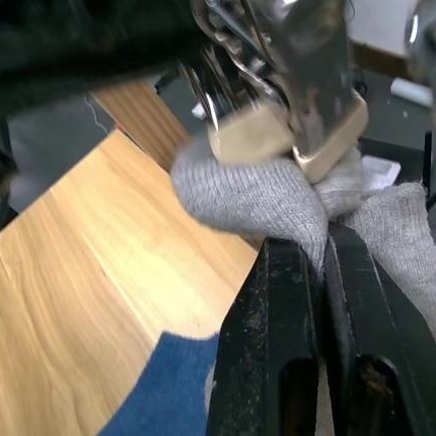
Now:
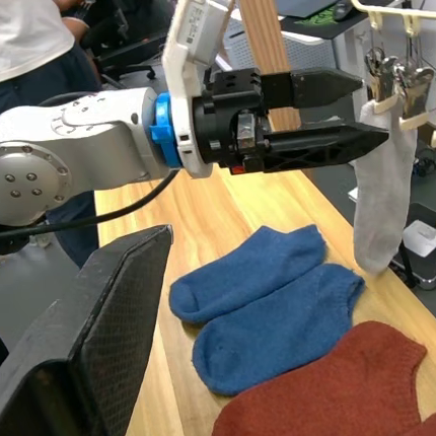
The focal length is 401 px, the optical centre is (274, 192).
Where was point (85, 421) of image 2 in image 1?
on the gripper
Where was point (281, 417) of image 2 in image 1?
out of view
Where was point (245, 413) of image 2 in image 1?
out of view
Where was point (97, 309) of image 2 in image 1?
on the gripper
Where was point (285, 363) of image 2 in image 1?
out of view
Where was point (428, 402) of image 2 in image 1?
out of view
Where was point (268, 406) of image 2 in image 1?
out of view
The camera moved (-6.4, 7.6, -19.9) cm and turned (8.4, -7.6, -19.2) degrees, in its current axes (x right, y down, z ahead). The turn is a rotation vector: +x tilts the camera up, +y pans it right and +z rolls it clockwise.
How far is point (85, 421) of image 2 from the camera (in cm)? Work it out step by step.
In image 1: it moves with the camera, so can't triangulate
Depth by eye ≈ 6.3 cm
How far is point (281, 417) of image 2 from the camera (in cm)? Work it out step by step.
In image 1: out of view, so can't triangulate
Depth by eye ≈ 30.8 cm
